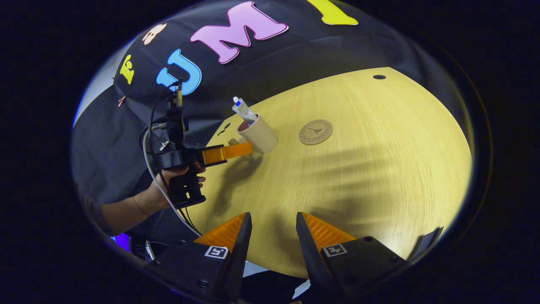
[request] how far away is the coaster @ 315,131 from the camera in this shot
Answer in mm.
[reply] 298 millimeters
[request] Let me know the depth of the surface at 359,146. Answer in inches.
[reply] 8.0 inches
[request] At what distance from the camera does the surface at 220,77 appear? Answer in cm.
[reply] 54.3 centimeters
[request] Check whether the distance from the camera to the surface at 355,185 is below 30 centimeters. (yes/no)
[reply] yes
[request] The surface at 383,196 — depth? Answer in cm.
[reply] 12.5 centimeters
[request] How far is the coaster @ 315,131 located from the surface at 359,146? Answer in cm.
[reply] 11.7 centimeters
